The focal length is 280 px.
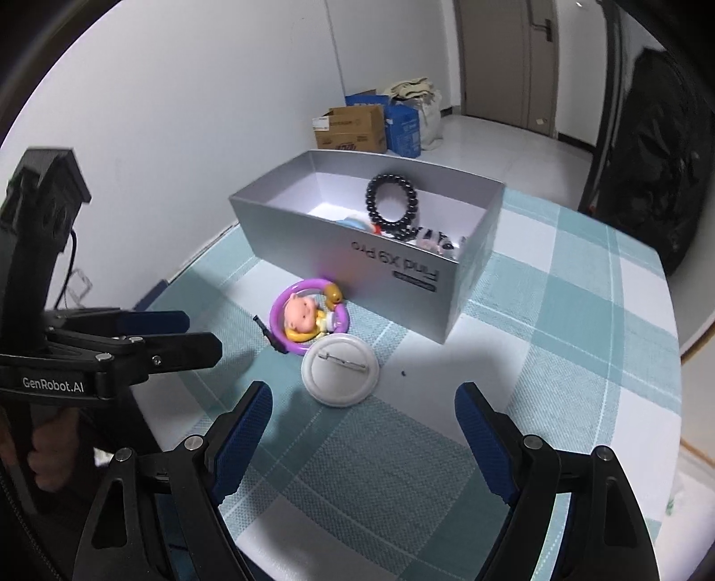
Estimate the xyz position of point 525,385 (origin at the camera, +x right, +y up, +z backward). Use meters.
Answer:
(0.088, -0.041, -0.129)

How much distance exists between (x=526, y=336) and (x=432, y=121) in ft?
5.066

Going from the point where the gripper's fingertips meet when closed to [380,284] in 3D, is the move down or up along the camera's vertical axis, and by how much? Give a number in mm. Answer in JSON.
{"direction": "up", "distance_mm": 50}

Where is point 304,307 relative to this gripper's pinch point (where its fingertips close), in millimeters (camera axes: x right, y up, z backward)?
(-36, 38, -30)

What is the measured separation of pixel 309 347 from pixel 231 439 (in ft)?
0.275

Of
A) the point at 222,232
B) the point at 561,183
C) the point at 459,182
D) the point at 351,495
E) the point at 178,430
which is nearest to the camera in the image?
the point at 351,495

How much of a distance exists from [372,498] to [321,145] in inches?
47.34

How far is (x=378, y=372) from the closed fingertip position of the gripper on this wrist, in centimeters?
1.9

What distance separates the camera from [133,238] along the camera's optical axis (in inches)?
25.17

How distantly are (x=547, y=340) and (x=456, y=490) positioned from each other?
0.104 meters

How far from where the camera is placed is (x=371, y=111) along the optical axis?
2.841 ft

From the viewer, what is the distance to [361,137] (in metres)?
0.935

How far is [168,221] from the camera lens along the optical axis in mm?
730

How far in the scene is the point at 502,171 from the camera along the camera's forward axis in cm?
114.0

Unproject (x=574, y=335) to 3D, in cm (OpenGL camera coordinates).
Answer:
(13.6, -1.7, -14.1)

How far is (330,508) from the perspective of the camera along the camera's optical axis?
0.343 ft

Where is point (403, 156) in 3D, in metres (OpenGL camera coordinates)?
(0.190, 0.761, -1.202)

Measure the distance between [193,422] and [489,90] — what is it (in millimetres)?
2638

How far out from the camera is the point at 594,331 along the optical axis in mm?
139

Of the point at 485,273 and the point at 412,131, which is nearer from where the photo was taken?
the point at 485,273

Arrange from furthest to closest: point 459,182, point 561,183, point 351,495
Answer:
point 561,183 > point 459,182 > point 351,495

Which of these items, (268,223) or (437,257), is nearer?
(437,257)

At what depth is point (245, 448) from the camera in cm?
7.8

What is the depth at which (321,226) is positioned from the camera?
142 mm

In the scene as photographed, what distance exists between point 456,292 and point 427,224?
10.6cm

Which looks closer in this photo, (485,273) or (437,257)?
(437,257)

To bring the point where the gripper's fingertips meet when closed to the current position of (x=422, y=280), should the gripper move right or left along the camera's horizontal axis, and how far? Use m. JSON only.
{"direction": "right", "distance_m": 0.026}
